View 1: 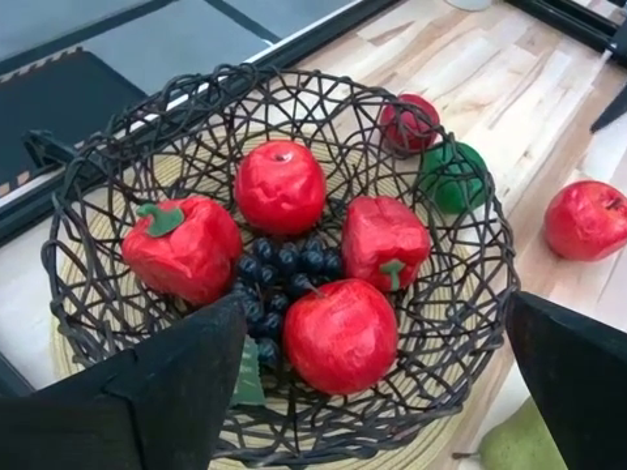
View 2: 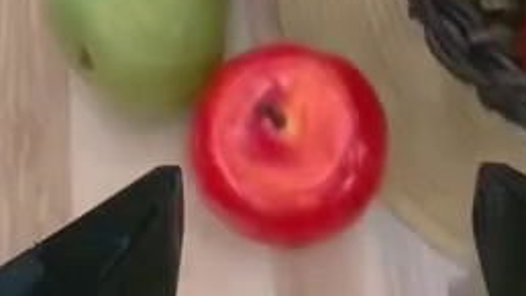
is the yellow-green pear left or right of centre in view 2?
left
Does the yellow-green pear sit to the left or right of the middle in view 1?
right
